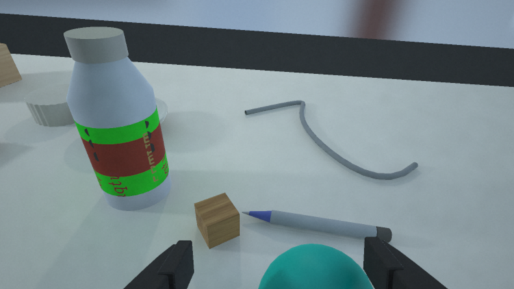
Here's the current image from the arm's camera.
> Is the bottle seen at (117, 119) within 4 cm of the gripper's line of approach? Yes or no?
no
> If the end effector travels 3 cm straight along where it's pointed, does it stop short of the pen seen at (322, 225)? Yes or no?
yes
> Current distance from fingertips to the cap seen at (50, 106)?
29.8 cm
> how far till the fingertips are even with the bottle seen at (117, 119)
5.9 cm
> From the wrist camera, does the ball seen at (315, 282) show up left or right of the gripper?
right
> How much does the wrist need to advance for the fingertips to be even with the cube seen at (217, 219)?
5.7 cm
